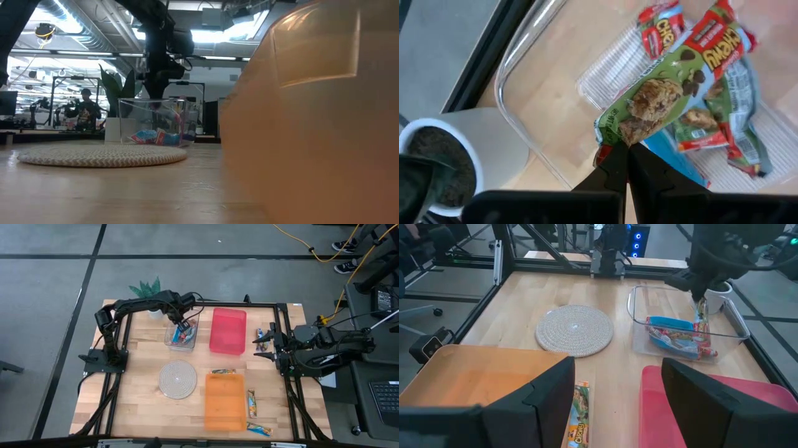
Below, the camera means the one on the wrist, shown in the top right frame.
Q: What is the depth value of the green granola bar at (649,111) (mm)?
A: 106 millimetres
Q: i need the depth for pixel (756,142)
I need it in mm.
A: 175 millimetres
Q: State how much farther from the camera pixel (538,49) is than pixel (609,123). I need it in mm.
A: 120 millimetres
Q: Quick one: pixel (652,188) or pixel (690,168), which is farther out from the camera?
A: pixel (690,168)
